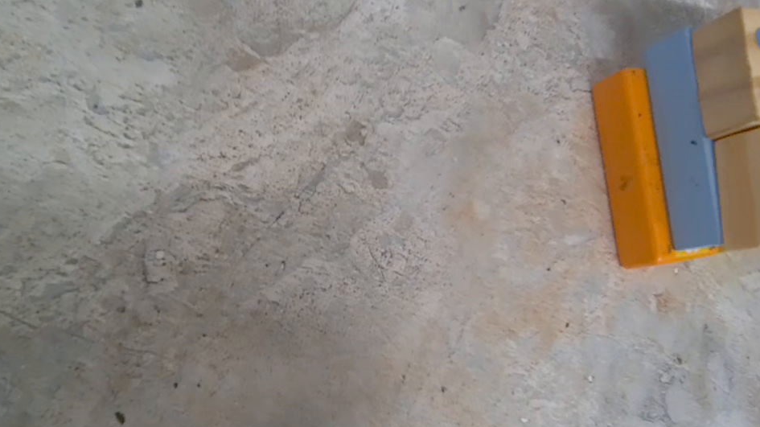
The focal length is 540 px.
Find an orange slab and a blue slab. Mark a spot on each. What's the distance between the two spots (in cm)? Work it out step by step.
Orange slab: at (632, 174), depth ≈ 17.0 cm
Blue slab: at (680, 147), depth ≈ 16.1 cm
Offset across the image ≈ 1.1 cm
Depth offset = 17.0 − 16.1 = 0.9 cm
Total distance = √(offset across the image² + depth offset²) = √(1.1² + 0.9²) = 1.4 cm
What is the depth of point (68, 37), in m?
0.12
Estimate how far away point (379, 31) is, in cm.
15.4
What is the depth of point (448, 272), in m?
0.15
